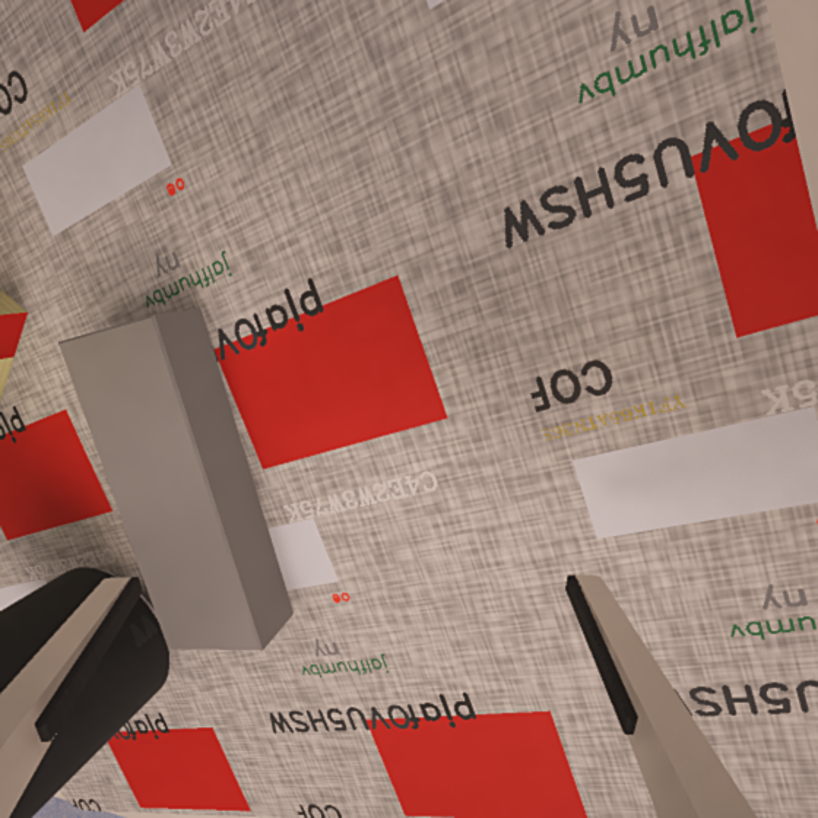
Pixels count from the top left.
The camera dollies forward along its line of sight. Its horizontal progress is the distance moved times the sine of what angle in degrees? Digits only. 24
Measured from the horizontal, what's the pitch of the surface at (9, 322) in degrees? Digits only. 90
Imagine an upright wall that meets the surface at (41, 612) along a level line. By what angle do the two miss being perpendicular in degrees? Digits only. 90
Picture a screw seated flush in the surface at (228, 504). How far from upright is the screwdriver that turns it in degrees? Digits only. 90
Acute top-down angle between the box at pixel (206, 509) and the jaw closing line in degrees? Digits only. 76
